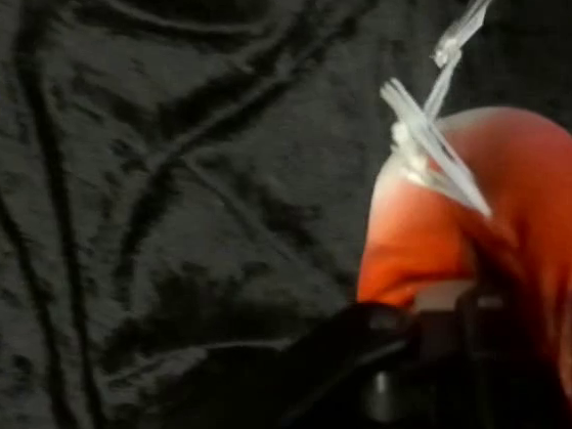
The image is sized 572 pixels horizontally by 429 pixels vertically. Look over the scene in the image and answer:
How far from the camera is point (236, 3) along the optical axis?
29.6 cm

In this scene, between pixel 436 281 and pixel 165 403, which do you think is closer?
pixel 436 281

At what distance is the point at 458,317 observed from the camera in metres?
0.122

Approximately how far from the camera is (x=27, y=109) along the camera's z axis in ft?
1.128

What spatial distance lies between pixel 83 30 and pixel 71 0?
1.3cm

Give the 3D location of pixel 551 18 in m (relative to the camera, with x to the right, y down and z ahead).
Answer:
(0.100, -0.074, 0.271)

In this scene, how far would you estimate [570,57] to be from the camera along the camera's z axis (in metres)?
0.278

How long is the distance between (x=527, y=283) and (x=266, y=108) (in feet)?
0.663

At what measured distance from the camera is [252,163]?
335 mm

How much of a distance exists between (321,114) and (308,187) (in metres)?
0.037

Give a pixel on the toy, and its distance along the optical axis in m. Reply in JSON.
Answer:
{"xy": [522, 184], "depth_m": 0.137}

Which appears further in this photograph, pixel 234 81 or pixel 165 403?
pixel 165 403

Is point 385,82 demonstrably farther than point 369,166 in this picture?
No

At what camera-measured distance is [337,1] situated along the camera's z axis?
0.286 m

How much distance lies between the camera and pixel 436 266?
0.453 feet

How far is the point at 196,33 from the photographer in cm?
30.6

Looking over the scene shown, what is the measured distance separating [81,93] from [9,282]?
0.122 metres

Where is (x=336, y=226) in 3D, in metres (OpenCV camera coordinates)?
(0.023, 0.006, 0.344)
